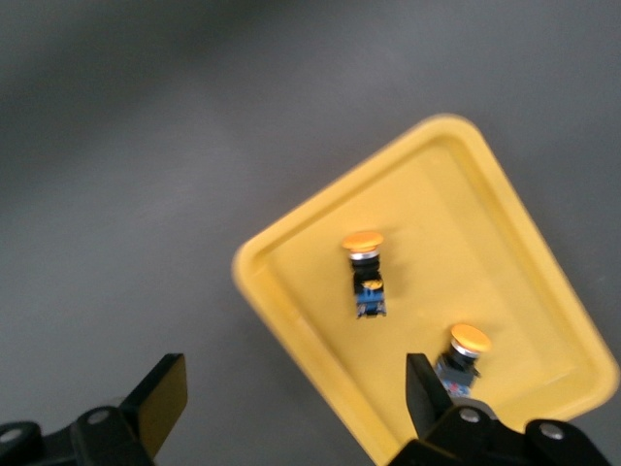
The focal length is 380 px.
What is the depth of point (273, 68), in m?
0.364
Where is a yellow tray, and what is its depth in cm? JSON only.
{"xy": [467, 257], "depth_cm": 38.8}
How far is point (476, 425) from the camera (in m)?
0.099
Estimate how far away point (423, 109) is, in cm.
35.9
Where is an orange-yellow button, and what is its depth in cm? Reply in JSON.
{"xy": [467, 335], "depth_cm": 39.4}
